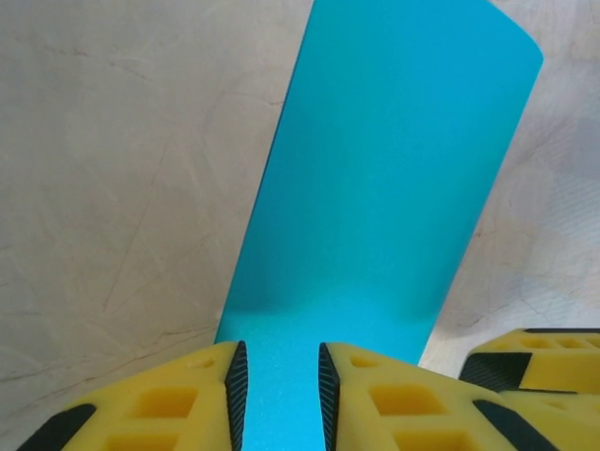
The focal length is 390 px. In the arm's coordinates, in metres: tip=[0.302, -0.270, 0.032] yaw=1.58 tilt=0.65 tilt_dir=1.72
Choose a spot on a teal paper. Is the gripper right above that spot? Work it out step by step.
Teal paper: pixel (413, 80)
Going straight down, the gripper lands at: (252, 334)
Offset right in the picture ≈ 0.055 m
Offset up in the picture ≈ 0.063 m
Picture right, in the arm's axes = (cos(yaw), sin(yaw)) = (cos(1.58), sin(1.58)) = (-0.009, 1.000)
Picture up, in the arm's axes = (-sin(yaw), cos(yaw)) = (-1.000, -0.009)
Move = offset right · picture right + offset up · picture up = 0.055 · (-0.009, 1.000) + 0.063 · (-1.000, -0.009) = (-0.063, 0.054) m
Target = tip + move = (0.302, -0.270) + (-0.063, 0.054) = (0.239, -0.216) m
Length of the move = √((-0.063)² + 0.054²) = 0.083 m
Lined up (within 0.02 m)? 0.083 ≥ 0.02, so no
